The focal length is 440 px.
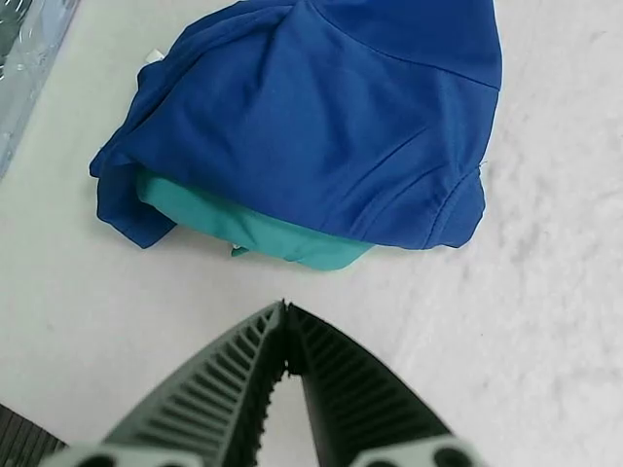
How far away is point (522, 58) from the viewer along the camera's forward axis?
0.29 m

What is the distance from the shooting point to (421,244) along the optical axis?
0.27 metres

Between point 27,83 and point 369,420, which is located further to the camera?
point 27,83

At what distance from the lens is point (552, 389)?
0.848 ft

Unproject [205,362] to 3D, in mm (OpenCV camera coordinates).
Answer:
(-24, 29, 100)

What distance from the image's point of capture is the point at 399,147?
0.26m

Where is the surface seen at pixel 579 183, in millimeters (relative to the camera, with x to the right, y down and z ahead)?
(164, -31, 271)

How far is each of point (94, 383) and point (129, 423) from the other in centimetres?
28.6

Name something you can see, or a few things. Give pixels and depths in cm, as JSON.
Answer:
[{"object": "teal shirt", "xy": [281, 239], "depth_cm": 27.5}, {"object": "blue shirt", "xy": [331, 125], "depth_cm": 26.0}]

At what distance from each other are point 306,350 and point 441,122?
7.52 inches

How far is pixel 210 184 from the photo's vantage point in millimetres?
253

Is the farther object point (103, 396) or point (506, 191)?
point (103, 396)

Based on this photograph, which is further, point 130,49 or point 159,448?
point 130,49

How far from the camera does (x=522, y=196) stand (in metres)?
0.28

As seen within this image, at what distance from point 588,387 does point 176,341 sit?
26.4 cm

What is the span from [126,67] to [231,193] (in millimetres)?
186

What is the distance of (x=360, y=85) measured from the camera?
0.26 metres

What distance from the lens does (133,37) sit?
362 millimetres
